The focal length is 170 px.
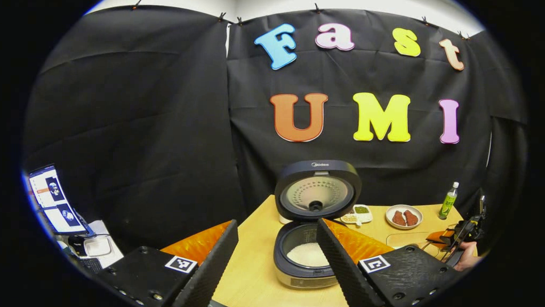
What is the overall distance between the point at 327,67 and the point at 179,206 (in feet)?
3.82

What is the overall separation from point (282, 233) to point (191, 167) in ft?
2.02

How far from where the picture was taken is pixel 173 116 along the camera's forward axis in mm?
708

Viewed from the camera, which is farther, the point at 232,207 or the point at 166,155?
the point at 232,207

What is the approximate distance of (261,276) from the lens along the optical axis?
38.6cm

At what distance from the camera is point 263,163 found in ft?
3.43

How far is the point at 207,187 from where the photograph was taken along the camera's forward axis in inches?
35.60

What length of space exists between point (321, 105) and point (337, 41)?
45.5 centimetres

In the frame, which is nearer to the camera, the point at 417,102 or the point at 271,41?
the point at 417,102

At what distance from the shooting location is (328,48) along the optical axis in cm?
75.1

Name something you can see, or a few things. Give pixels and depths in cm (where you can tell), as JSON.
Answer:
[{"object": "rice cooker", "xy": [298, 270], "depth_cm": 29.5}, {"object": "laptop", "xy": [54, 201]}]

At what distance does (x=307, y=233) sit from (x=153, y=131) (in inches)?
30.46

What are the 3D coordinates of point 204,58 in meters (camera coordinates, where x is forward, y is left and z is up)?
(0.776, 0.399, 0.610)

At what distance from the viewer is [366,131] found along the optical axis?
80.2 centimetres

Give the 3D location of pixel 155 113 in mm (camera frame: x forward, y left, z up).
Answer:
(627, 537, 199)

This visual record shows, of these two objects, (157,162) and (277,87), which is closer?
(157,162)

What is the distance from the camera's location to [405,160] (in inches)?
28.53

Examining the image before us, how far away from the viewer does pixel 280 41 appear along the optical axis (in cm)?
82.4
